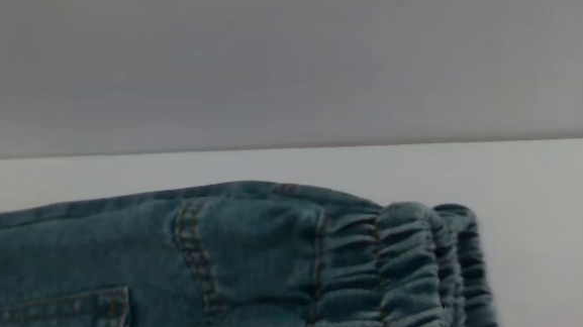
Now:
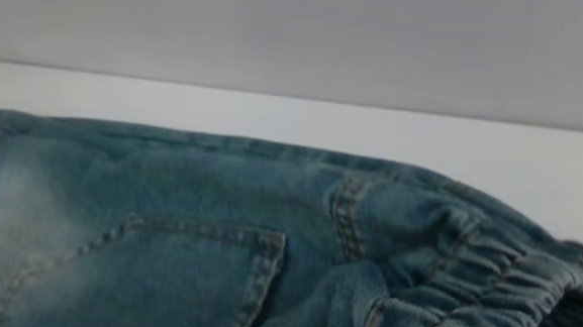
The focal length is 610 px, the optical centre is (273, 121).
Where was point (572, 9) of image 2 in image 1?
[327, 28]
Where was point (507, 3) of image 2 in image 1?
[270, 29]
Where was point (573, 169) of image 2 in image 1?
[361, 178]
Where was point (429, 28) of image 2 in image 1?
[207, 62]
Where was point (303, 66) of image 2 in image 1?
[96, 114]
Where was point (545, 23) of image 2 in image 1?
[307, 44]
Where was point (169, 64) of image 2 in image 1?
out of view
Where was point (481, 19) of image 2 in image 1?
[251, 47]
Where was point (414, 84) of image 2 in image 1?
[208, 117]
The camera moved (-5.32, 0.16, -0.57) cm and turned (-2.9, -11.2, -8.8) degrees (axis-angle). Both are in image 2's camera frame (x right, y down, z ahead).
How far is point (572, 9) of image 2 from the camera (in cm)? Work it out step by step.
Same point in image 1: (327, 28)
Lens distortion: small
Without the rotation = (327, 28) rotated by (2.9, 11.2, 8.8) degrees = (469, 11)
Parallax in x = 469 - 572 = -103 px
Pixels from centre = 469 - 273 = 196 px
Depth = (focal length * move right - pixels from centre * move ahead) / parallax = (610 * (-5.32) - 196 * (-0.57)) / (-103) = (-3245.2 - (-111.72)) / (-103) = -3133.48 / (-103) = 30.4 cm
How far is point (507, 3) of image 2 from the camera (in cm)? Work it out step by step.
Same point in image 1: (270, 29)
Lens distortion: small
Without the rotation = (270, 29) rotated by (2.9, 11.2, 8.8) degrees = (408, 5)
Parallax in x = 408 - 507 = -99 px
Pixels from centre = 408 - 273 = 135 px
Depth = (focal length * move right - pixels from centre * move ahead) / parallax = (610 * (-5.32) - 135 * (-0.57)) / (-99) = (-3245.2 - (-76.95)) / (-99) = -3168.25 / (-99) = 32.0 cm
